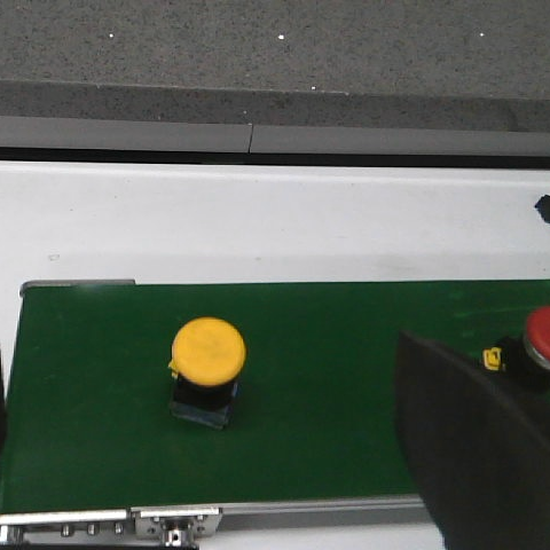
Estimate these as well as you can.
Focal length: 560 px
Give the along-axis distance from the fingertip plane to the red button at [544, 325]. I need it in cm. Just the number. 18.9
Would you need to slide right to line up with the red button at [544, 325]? yes
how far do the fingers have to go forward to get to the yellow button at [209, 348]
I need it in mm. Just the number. 172
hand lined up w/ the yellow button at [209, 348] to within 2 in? no
